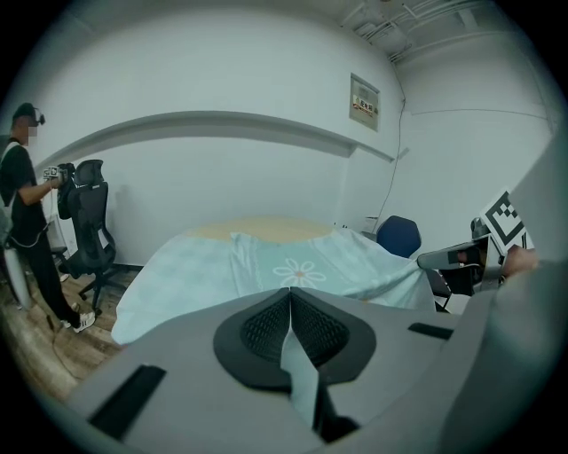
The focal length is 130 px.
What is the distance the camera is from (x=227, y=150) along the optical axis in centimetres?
94.7

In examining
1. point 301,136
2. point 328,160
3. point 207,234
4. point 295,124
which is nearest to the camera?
point 207,234

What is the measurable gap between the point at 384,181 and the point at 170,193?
224.5 centimetres

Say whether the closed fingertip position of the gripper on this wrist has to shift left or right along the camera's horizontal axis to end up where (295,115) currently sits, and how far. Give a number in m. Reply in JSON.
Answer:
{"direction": "right", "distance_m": 0.068}

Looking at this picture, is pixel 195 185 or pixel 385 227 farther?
pixel 385 227

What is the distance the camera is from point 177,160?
84.5 cm

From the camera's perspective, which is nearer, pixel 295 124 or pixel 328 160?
pixel 295 124

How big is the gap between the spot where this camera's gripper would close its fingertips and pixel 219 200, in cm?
113.7

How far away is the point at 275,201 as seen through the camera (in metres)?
1.209

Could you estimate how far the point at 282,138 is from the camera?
40.80 inches

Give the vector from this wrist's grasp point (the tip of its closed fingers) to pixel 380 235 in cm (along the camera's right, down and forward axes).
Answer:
(92.6, 5.1, 104.0)

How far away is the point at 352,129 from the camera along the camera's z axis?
39.53 inches

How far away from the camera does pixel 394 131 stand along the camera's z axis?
3.725 feet

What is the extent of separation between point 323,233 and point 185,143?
1.220 meters

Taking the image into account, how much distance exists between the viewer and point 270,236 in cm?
60.2

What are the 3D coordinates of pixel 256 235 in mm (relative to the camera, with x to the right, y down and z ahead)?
(-132, 48, 597)

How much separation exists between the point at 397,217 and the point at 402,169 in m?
0.672

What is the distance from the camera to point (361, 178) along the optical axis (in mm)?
1293

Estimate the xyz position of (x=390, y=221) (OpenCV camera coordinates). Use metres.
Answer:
(1.034, -0.035, 1.121)

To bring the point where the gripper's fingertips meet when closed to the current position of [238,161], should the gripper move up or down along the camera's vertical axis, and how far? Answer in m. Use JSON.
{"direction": "up", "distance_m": 0.571}

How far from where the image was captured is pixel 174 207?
3.141 ft

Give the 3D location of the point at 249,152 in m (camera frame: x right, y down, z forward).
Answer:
(-0.290, -0.601, 1.003)

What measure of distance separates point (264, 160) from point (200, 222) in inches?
30.64

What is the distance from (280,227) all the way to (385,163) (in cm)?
154.8

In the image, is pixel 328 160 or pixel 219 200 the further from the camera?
pixel 328 160

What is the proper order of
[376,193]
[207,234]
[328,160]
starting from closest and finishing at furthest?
[207,234] < [328,160] < [376,193]

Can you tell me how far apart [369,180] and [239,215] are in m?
1.435
